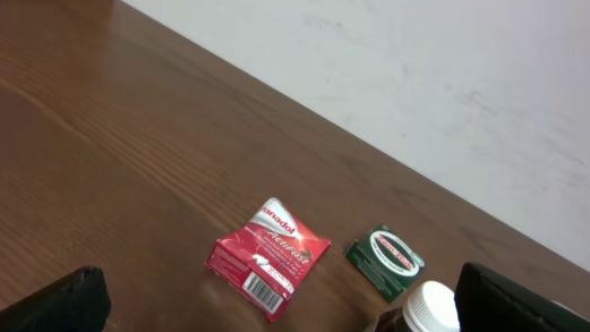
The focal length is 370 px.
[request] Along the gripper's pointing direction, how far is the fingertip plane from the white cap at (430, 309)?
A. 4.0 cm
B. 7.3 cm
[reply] B
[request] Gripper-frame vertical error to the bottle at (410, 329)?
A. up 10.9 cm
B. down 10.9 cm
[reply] B
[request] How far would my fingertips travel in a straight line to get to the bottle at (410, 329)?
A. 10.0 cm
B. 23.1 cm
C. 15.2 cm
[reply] C
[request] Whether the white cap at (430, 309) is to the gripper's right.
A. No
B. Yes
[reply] B
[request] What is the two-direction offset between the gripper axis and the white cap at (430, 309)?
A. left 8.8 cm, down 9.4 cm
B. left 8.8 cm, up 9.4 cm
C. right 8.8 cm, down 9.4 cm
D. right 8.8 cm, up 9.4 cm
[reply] C
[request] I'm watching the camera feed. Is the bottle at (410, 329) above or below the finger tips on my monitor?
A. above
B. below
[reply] B
